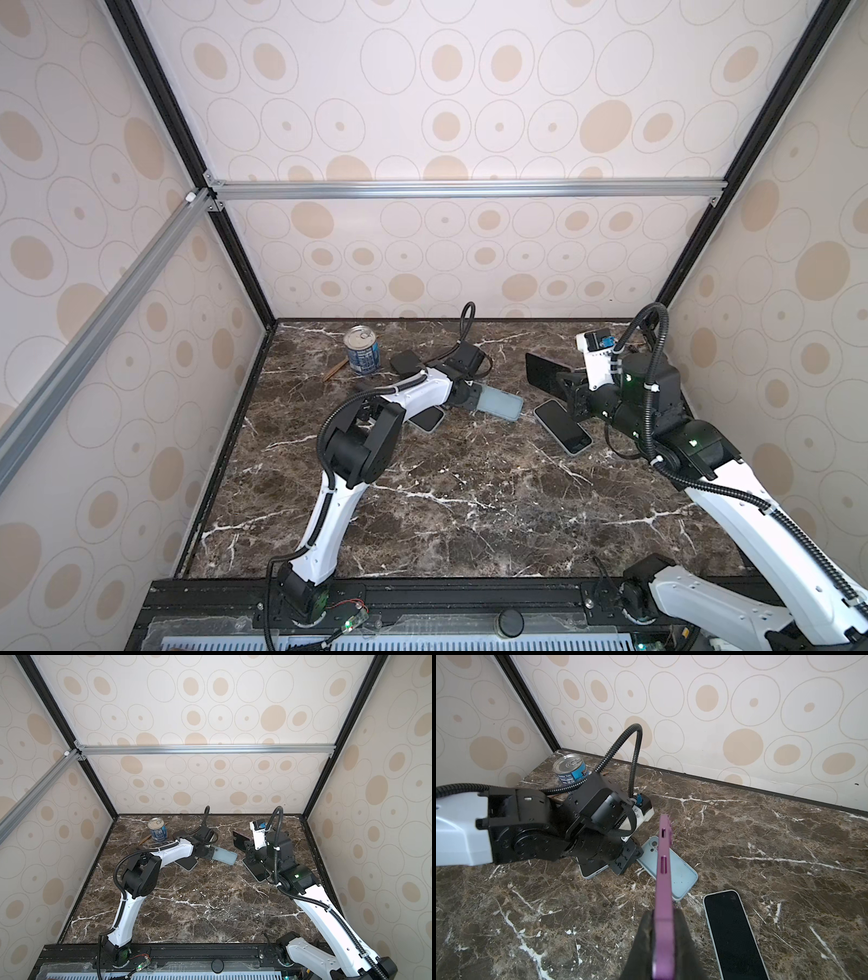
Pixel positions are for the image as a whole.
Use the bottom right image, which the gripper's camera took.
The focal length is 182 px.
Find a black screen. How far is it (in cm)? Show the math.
Pixel: (732, 933)
Edge pixels: (712, 943), (752, 933)
Apparent size = sqrt((752 - 712)^2 + (943 - 933)^2) = 41 px
Physical size: about 7.4 cm
Depth = focal length * physical size / apparent size = 182 * 7.4 / 41 = 32.8 cm
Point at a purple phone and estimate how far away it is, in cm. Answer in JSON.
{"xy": [662, 868], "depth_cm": 10.7}
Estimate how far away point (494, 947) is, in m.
0.36
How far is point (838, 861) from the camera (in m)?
0.39
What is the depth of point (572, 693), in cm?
60.2
